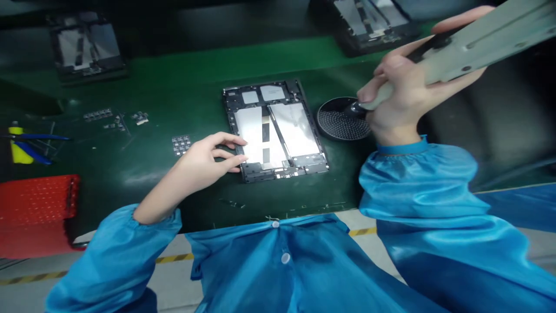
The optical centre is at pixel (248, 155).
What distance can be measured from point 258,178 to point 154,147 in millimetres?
227

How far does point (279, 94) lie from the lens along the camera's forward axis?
0.265 m

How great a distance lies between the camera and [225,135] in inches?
8.51

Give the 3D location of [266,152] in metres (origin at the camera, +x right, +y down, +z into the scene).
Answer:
(0.032, -0.006, 0.244)

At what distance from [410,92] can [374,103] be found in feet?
0.184

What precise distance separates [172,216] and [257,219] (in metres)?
0.143

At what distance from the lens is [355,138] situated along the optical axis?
0.858ft

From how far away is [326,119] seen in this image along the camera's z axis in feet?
0.888

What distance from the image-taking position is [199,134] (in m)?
0.279

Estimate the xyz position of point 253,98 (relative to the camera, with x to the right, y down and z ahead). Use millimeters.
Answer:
(9, -144, 263)

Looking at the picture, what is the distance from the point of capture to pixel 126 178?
27.4 cm

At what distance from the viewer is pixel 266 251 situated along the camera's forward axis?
0.270 m

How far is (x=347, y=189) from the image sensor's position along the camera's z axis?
258 mm

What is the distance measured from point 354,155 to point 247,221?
10.37 inches

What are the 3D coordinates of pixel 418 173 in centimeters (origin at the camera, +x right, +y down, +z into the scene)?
(22.8, 3.2, 18.2)

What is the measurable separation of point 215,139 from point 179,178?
8.7cm

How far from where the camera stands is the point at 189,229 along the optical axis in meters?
0.247
